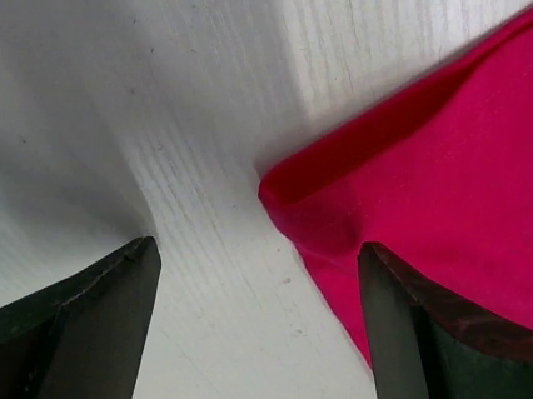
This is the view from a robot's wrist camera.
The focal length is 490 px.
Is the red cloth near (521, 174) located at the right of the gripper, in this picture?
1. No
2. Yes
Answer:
2
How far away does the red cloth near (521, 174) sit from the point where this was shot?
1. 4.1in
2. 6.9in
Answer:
2
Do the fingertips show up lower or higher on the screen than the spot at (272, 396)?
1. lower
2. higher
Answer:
2
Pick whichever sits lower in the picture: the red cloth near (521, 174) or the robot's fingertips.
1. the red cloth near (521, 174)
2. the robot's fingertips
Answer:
2
